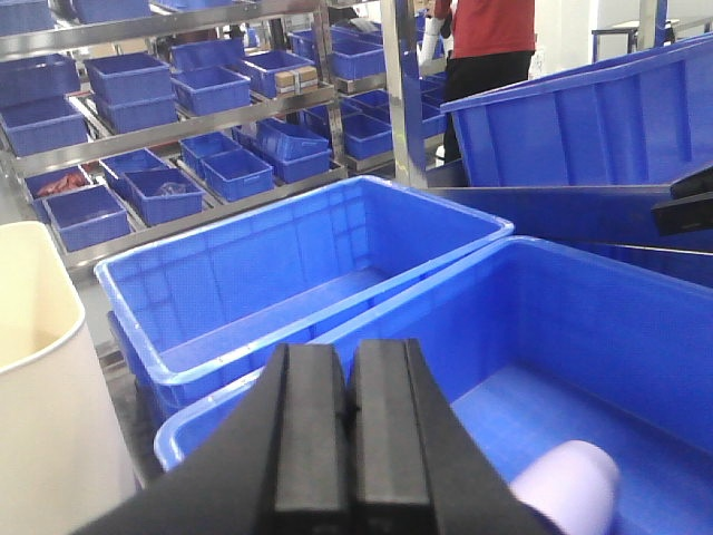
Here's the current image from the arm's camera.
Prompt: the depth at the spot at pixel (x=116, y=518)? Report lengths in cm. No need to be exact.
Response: 6cm

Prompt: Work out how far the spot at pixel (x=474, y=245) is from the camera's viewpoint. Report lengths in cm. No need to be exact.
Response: 60cm

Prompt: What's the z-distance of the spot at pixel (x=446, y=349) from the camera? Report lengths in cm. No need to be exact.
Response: 57cm

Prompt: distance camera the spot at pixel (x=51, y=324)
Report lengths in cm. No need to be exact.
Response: 67cm

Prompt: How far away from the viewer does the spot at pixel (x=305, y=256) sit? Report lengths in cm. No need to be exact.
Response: 84cm

